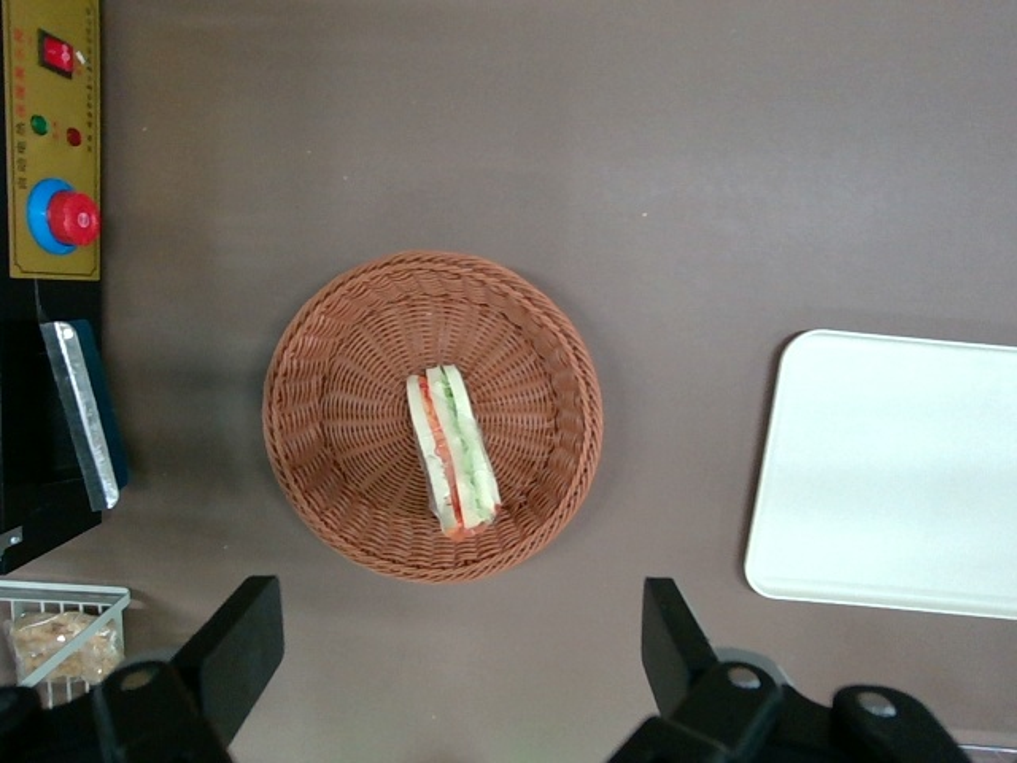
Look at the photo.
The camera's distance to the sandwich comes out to 50 centimetres.
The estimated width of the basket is 29 centimetres.
